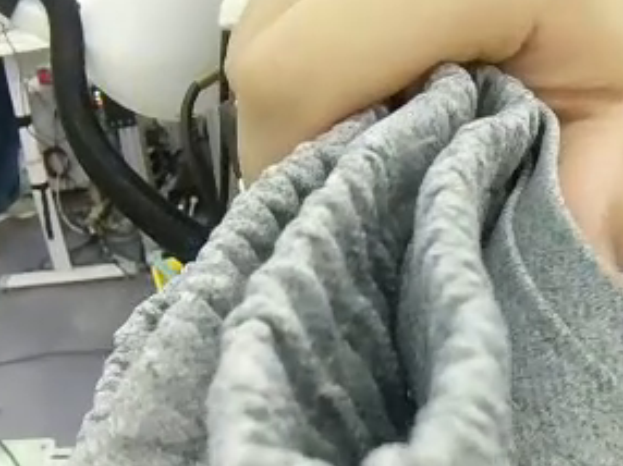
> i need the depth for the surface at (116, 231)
2.57 m or so.
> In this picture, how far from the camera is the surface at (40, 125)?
The surface at (40, 125) sits about 2.29 m away.
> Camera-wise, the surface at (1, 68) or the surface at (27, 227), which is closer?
The surface at (1, 68) is nearer the lens.
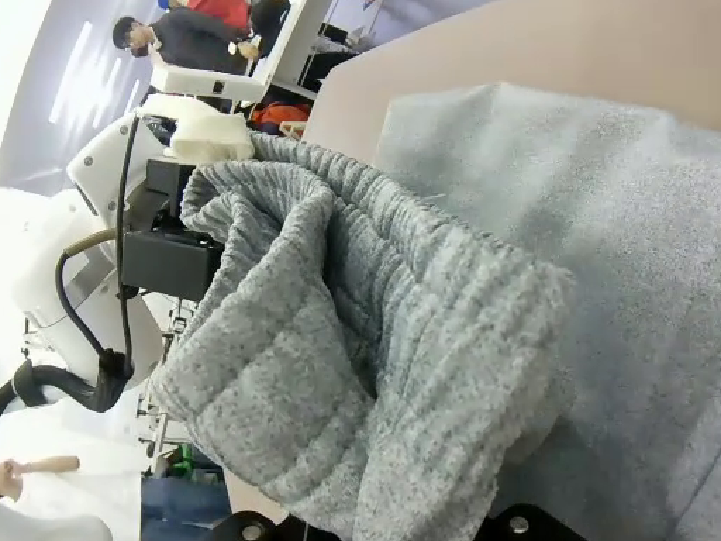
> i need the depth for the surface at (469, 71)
0.34 m or so.
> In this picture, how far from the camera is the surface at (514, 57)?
The surface at (514, 57) sits about 0.29 m away.
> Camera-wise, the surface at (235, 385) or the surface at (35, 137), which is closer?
The surface at (235, 385) is nearer the lens.
